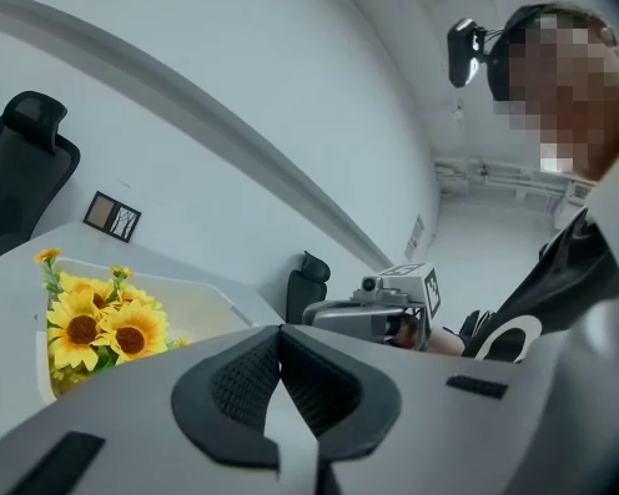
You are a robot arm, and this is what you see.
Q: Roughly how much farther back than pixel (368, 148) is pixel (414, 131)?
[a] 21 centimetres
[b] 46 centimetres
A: b
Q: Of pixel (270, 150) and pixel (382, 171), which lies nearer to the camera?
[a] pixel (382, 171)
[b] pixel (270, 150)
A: b
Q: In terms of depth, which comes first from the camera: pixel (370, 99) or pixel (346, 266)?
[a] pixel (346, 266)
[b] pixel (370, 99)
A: b
